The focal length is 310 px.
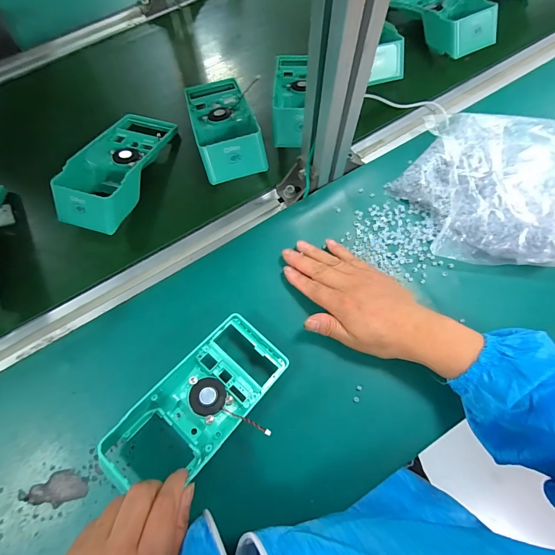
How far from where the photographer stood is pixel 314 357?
339 millimetres

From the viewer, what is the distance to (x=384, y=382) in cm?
33.1

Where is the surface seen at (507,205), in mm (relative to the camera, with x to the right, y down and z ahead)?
(258, -81, 354)

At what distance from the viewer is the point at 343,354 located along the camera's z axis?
0.340 metres

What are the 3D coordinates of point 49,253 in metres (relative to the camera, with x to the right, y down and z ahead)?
(-0.290, -0.030, 0.399)

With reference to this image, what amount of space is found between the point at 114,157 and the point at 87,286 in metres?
0.171

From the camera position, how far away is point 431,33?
475mm

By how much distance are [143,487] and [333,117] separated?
0.356 m

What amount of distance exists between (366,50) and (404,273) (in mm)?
225

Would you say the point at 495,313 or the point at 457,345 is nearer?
the point at 457,345

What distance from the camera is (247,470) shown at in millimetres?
297

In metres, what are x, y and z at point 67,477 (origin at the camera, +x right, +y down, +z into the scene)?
(-0.206, 0.196, 0.308)

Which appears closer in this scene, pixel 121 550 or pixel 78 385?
pixel 121 550

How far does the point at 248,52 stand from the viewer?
0.555 metres

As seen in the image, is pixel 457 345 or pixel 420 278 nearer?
pixel 457 345

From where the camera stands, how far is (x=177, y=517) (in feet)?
0.797

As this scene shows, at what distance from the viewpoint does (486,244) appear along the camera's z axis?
0.360 m

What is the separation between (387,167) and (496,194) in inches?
5.14

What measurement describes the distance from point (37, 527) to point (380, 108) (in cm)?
62.3

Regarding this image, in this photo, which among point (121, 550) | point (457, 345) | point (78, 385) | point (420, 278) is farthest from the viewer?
point (420, 278)

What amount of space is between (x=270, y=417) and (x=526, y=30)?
0.717 meters

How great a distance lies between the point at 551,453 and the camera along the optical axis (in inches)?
9.67

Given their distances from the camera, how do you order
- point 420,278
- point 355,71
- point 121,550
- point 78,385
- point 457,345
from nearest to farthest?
point 121,550
point 355,71
point 457,345
point 78,385
point 420,278
